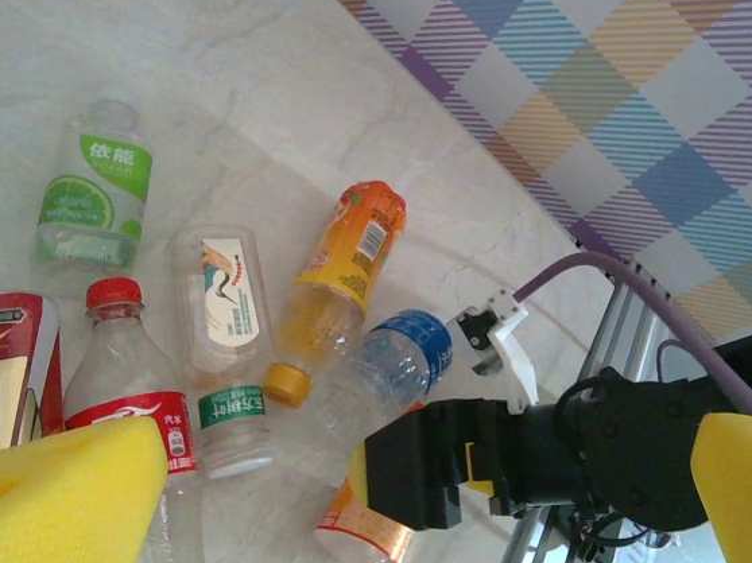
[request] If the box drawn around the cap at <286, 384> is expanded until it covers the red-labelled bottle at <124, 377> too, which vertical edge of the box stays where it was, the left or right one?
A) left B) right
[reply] B
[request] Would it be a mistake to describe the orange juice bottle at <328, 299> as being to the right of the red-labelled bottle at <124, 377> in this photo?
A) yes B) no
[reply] B
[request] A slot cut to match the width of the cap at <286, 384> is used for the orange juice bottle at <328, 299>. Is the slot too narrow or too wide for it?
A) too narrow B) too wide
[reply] A
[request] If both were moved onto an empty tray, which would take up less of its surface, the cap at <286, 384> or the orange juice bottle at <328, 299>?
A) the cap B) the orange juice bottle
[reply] A
